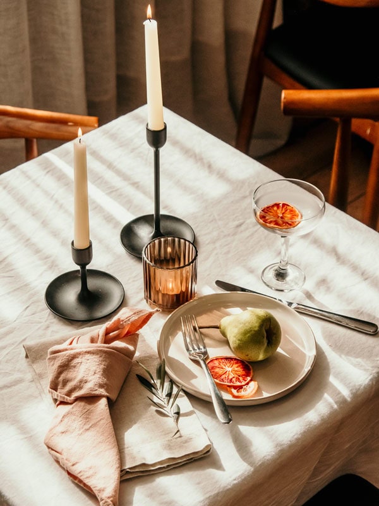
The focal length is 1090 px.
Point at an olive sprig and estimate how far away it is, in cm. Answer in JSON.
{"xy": [162, 392], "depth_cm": 140.4}
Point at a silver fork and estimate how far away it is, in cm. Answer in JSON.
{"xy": [201, 356], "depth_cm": 144.2}
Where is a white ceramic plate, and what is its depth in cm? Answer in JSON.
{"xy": [264, 371], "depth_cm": 143.5}
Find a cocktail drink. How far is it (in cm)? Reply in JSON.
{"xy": [287, 222], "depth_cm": 154.8}
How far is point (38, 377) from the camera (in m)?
1.425
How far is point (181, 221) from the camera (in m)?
1.691
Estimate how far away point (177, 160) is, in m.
1.826
